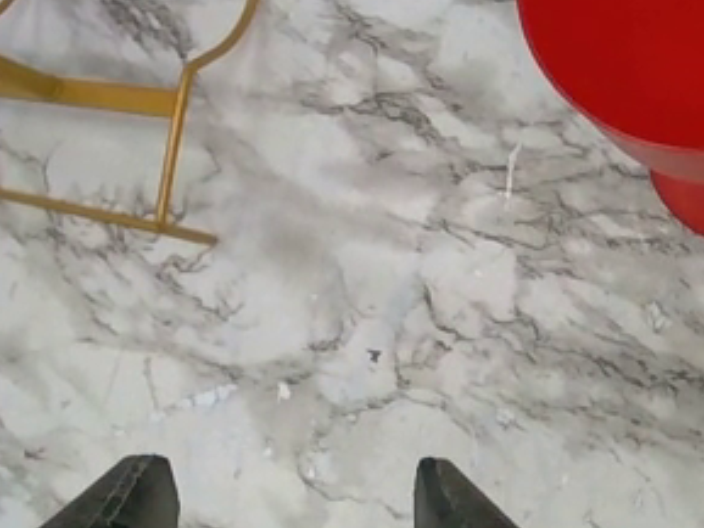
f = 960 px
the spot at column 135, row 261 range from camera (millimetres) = 467
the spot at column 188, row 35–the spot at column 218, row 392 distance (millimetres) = 172
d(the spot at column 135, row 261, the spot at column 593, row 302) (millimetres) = 223
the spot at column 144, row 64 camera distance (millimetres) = 477
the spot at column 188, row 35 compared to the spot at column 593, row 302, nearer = spot at column 593, row 302
